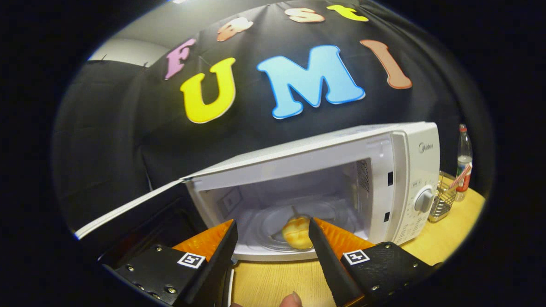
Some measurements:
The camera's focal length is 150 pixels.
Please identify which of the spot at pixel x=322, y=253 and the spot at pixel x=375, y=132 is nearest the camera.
Of the two, the spot at pixel x=322, y=253 and the spot at pixel x=375, y=132, the one nearest the camera is the spot at pixel x=322, y=253.
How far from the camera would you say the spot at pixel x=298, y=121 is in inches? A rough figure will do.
The z-distance from the camera to the spot at pixel x=298, y=121 is 20 inches.
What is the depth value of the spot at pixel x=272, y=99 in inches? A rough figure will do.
The spot at pixel x=272, y=99 lies at roughly 20 inches from the camera.
